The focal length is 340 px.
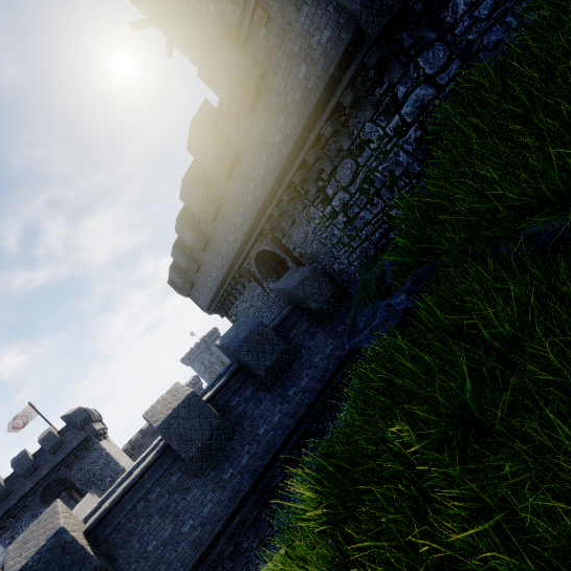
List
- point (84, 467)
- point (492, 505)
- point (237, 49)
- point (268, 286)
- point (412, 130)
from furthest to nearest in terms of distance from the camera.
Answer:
point (84, 467), point (268, 286), point (237, 49), point (412, 130), point (492, 505)

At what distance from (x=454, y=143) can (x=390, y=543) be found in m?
6.07

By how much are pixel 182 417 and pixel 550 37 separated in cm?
1039

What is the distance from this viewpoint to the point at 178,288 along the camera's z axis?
2348cm

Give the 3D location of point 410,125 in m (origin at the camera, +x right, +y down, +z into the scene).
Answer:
(2.84, -3.66, 7.78)

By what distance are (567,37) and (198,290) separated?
2036 cm

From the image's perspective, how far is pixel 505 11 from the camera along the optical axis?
7.18 meters

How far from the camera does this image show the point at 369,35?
6.68 meters

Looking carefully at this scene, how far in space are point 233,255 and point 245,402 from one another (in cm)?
768

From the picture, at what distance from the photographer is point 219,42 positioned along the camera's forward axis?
27.2 ft

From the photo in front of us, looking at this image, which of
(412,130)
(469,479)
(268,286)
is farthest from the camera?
(268,286)

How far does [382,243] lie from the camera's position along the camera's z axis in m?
10.5

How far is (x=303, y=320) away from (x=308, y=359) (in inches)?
55.3

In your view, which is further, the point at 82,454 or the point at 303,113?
the point at 82,454

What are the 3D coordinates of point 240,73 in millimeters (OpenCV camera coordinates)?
(-1166, -5411, 8574)

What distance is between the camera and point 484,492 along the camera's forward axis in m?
3.05

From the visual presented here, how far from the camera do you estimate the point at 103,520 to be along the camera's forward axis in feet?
26.5

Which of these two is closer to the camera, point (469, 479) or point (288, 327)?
point (469, 479)

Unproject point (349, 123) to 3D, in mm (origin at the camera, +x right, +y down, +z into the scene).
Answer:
(1618, -4143, 8639)

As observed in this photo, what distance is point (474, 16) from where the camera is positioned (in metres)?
7.22

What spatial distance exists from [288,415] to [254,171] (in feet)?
26.5

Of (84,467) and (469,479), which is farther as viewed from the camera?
(84,467)

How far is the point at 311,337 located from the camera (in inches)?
466
